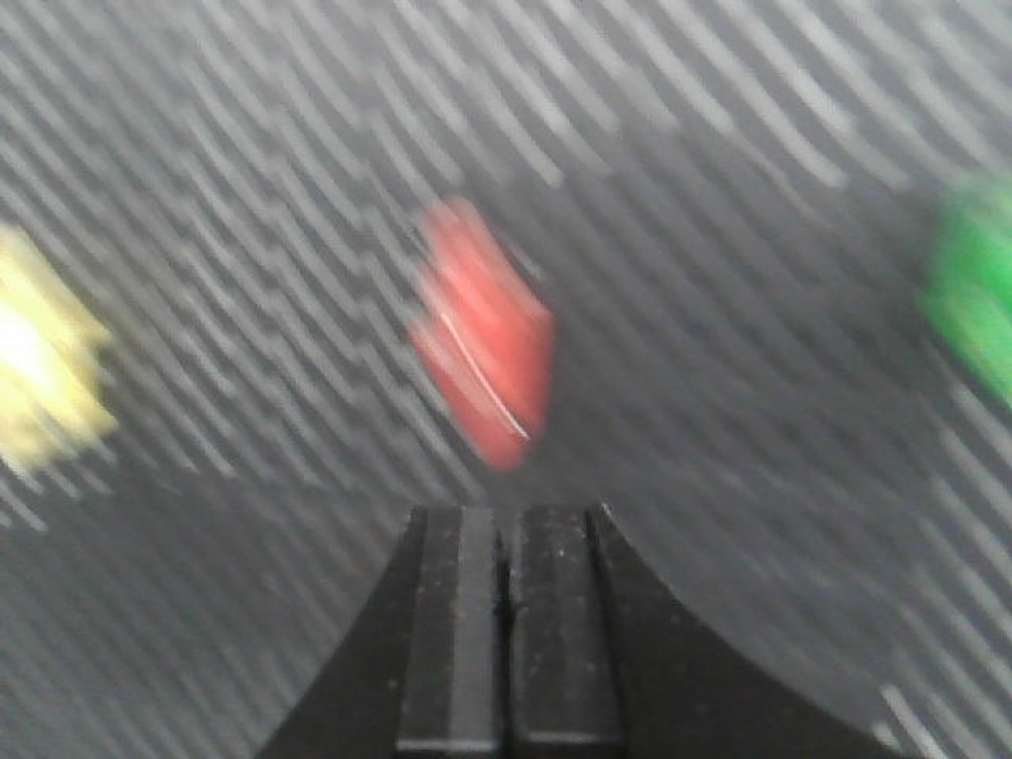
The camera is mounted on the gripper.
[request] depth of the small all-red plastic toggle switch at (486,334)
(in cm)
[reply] about 27.1 centimetres
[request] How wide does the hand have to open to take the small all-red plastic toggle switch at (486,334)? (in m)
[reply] about 0.049 metres
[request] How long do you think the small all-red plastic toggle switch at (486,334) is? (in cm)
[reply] about 8.4 centimetres
